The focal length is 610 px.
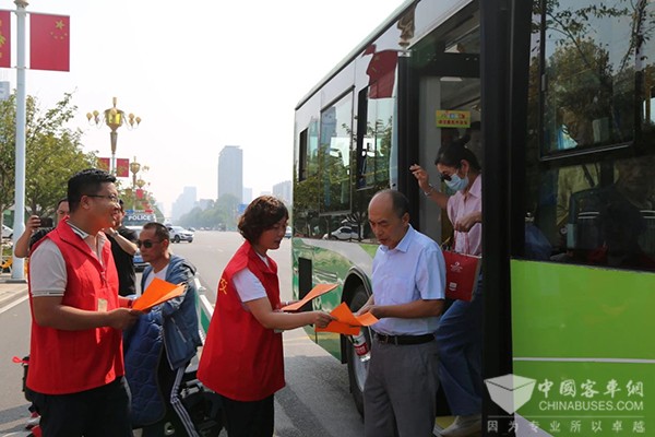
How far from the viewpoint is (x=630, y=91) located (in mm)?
2549

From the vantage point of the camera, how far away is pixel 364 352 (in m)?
3.47

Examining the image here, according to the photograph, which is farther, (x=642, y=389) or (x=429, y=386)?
(x=429, y=386)

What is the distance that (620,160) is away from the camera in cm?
258

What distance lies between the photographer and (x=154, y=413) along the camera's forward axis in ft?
12.5

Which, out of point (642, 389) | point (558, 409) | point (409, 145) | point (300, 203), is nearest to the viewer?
point (642, 389)

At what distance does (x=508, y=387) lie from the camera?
9.94 feet

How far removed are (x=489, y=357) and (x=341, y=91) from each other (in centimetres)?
357

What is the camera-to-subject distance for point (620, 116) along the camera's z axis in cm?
259

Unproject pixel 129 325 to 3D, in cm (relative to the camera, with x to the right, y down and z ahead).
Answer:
(-92, 49, 280)

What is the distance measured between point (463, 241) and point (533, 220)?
1.09 meters

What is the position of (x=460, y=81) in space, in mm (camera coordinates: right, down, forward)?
(1071, -1106, 4887)

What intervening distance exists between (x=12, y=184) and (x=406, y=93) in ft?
55.5

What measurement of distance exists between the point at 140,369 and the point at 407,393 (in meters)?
1.78

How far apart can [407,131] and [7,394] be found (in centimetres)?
467

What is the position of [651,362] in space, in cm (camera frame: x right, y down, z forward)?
(119, 53, 222)

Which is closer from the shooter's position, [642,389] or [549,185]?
[642,389]

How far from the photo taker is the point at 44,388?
2666mm

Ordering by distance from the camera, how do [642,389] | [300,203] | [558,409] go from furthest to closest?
[300,203] → [558,409] → [642,389]

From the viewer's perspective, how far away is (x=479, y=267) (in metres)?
3.35

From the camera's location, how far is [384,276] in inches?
125

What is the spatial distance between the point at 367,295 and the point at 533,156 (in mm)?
2389
